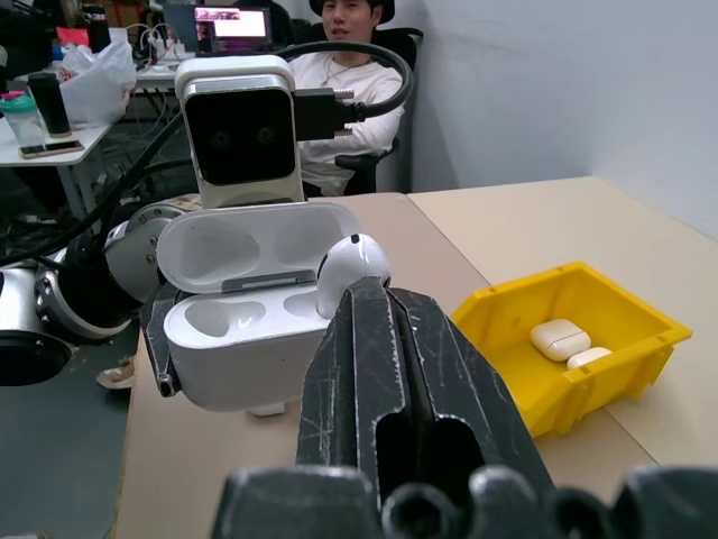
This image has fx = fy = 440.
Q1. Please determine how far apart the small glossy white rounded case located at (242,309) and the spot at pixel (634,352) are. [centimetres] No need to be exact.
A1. 31

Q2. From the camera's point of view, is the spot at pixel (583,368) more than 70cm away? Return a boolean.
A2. false

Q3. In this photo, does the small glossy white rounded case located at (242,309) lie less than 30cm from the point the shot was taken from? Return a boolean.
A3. true

